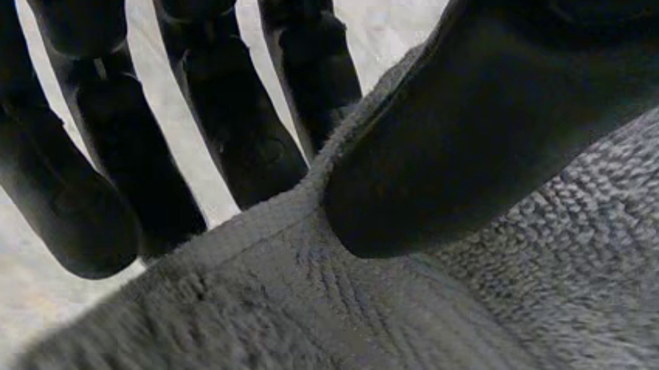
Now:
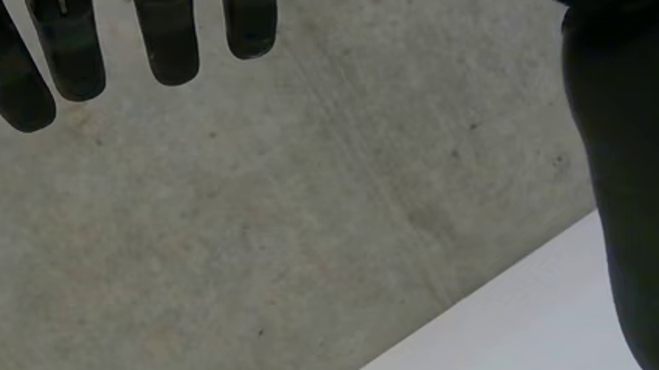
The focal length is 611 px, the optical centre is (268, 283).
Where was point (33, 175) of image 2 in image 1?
out of view
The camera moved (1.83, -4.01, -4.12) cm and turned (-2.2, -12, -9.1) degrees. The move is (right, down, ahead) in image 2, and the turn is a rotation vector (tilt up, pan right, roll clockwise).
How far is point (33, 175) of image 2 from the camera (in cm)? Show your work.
Match in image 1: out of view, so can't triangulate
Depth by eye ≈ 65.5 cm
